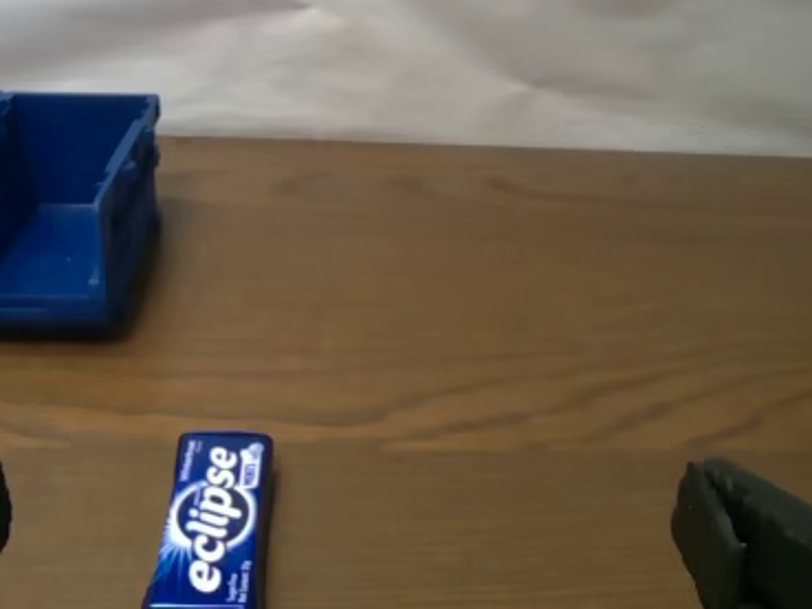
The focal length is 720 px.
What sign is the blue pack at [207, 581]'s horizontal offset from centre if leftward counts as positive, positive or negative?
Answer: positive
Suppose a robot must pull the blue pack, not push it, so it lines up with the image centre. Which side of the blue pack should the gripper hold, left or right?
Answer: right
